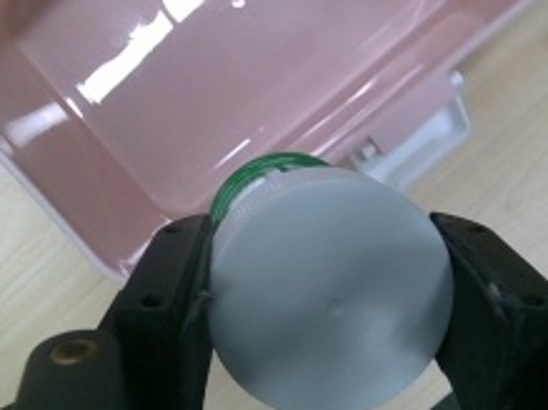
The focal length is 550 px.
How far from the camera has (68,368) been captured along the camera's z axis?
6.4cm

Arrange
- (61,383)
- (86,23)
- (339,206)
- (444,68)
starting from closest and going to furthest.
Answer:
1. (61,383)
2. (339,206)
3. (444,68)
4. (86,23)

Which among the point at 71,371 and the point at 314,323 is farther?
the point at 314,323

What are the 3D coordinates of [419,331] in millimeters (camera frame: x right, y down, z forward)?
(24, 21, 90)

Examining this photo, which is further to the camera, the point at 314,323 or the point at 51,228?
the point at 51,228

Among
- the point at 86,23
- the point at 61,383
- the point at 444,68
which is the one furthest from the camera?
the point at 86,23

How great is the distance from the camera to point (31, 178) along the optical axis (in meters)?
0.17

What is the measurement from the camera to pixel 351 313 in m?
0.09

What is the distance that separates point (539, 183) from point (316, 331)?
278mm

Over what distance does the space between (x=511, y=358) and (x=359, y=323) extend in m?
0.02

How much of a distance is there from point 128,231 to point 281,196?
5.68 inches

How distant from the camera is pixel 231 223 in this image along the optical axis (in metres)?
0.09

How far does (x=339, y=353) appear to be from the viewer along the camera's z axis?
0.295 feet

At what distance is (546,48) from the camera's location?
31.1 cm

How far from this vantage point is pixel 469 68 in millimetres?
308

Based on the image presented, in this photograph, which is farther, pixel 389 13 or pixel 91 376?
pixel 389 13

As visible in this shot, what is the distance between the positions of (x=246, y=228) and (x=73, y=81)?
228 millimetres

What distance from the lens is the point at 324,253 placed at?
0.09m

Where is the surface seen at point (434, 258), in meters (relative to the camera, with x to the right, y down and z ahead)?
(0.026, 0.009, 0.089)

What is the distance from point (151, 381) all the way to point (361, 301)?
0.04 m

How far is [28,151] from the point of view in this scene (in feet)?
0.59

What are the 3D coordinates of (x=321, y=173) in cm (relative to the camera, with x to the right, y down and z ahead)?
(0.8, -0.5, 8.9)

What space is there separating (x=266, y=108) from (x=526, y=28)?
154mm
